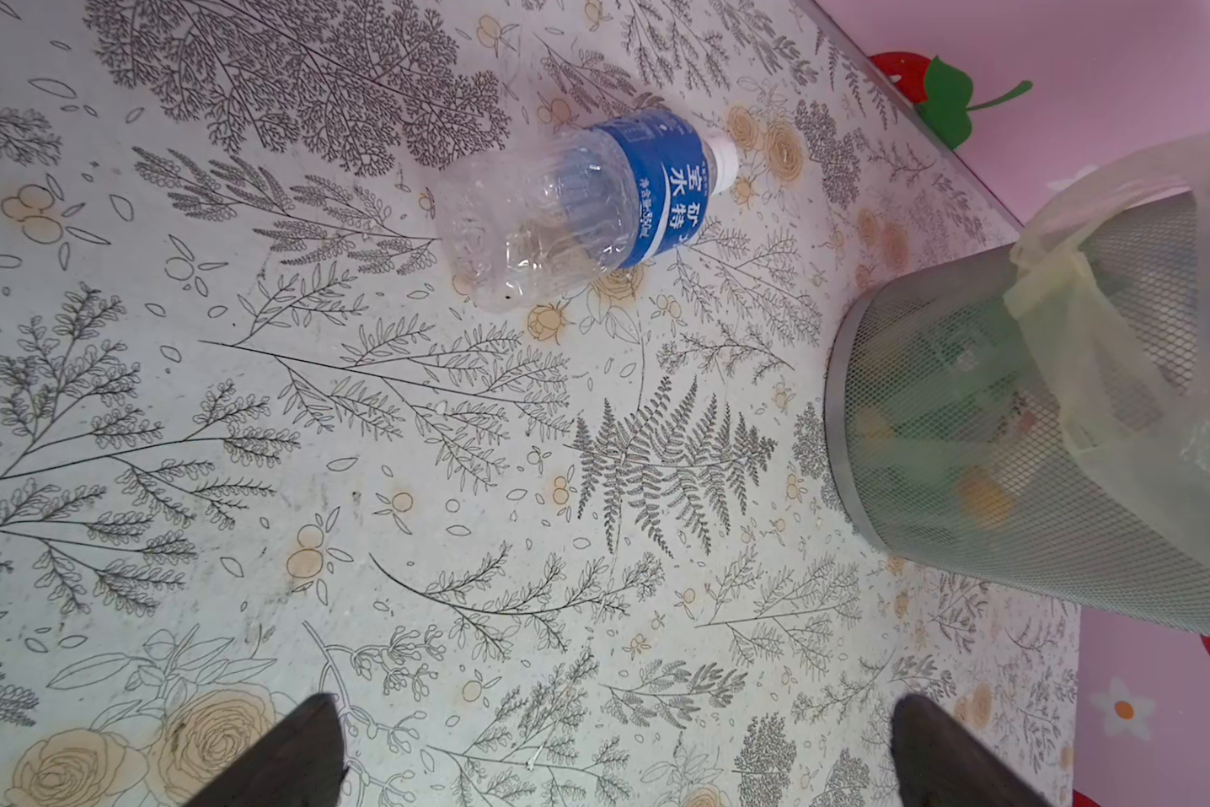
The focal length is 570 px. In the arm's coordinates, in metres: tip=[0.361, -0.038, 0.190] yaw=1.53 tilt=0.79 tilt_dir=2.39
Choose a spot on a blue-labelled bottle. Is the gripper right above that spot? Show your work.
Blue-labelled bottle: pixel (620, 177)
Where the gripper would land: (383, 566)
Gap right in the picture ≈ 0.077 m
Gap up in the picture ≈ 0.156 m
Picture right, in the arm's axes = (cos(yaw), sin(yaw)) = (cos(1.53), sin(1.53)) = (0.041, 0.999)
Picture up, in the arm's axes = (-sin(yaw), cos(yaw)) = (-0.999, 0.041)
Move = gap right · picture right + gap up · picture up = 0.077 · (0.041, 0.999) + 0.156 · (-0.999, 0.041) = (-0.153, 0.083) m
Goal = tip + move = (0.361, -0.038) + (-0.153, 0.083) = (0.208, 0.045) m
Distance to move = √((-0.153)² + 0.083²) = 0.174 m
Lined up (within 0.02 m)? 0.174 ≥ 0.02, so no
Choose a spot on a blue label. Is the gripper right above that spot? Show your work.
Blue label: pixel (659, 142)
Where the gripper would land: (383, 566)
Gap right in the picture ≈ 0.097 m
Gap up in the picture ≈ 0.177 m
Picture right, in the arm's axes = (cos(yaw), sin(yaw)) = (cos(1.53), sin(1.53)) = (0.041, 0.999)
Picture up, in the arm's axes = (-sin(yaw), cos(yaw)) = (-0.999, 0.041)
Move = gap right · picture right + gap up · picture up = 0.097 · (0.041, 0.999) + 0.177 · (-0.999, 0.041) = (-0.173, 0.104) m
Goal = tip + move = (0.361, -0.038) + (-0.173, 0.104) = (0.188, 0.066) m
Distance to move = √((-0.173)² + 0.104²) = 0.202 m
Lined up (within 0.02 m)? 0.202 ≥ 0.02, so no
